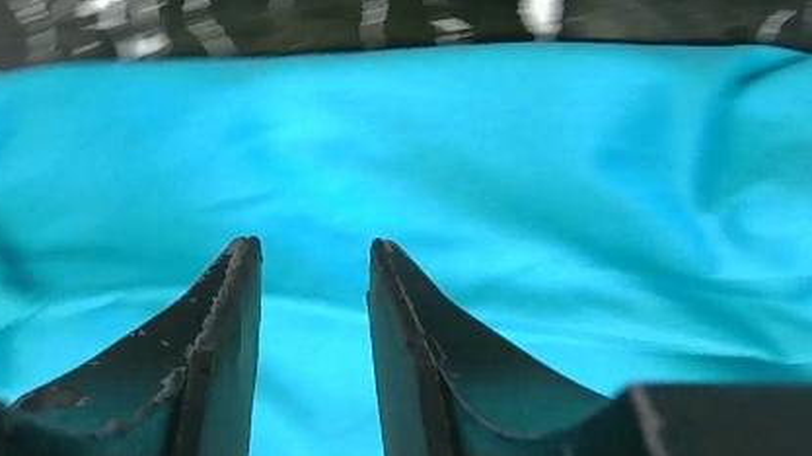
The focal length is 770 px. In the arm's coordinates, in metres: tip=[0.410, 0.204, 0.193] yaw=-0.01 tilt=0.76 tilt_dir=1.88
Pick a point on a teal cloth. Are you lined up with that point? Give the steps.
Teal cloth: at (657, 213)
Where the gripper would land, going straight down: (440, 143)
Error right in the picture ≈ 0.082 m
Error up in the picture ≈ -0.022 m
Picture right, in the arm's axes = (cos(yaw), sin(yaw)) = (cos(-0.01), sin(-0.01)) = (1.000, -0.010)
Picture up, in the arm's axes = (-sin(yaw), cos(yaw)) = (0.010, 1.000)
Move = error right × picture right + error up × picture up = 0.082 × (1.000, -0.010) + (-0.022) × (0.010, 1.000) = (0.082, -0.023) m
New position = tip + move = (0.410, 0.204) + (0.082, -0.023) = (0.492, 0.181) m
Length of the move = √(0.082² + (-0.023)²) = 0.085 m
Lined up (within 0.02 m)? 0.085 ≥ 0.02, so no
